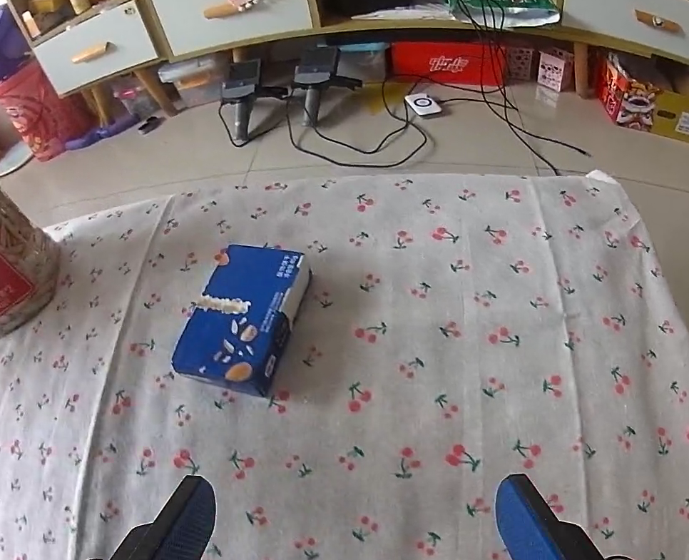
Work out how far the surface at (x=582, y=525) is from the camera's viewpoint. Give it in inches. 6.8
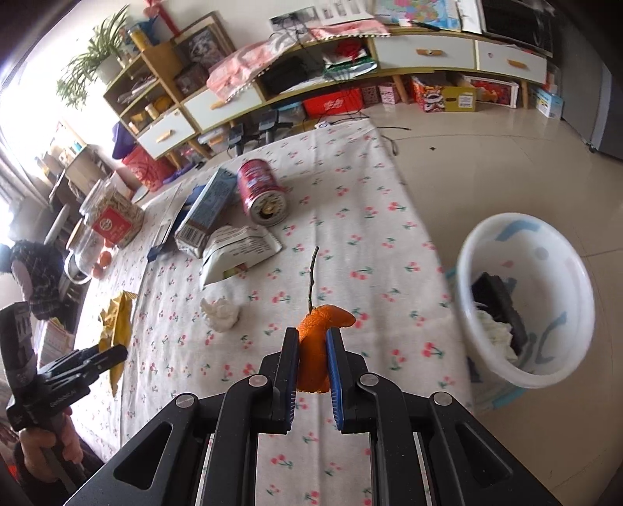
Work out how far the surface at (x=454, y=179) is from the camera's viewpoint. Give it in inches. 23.6
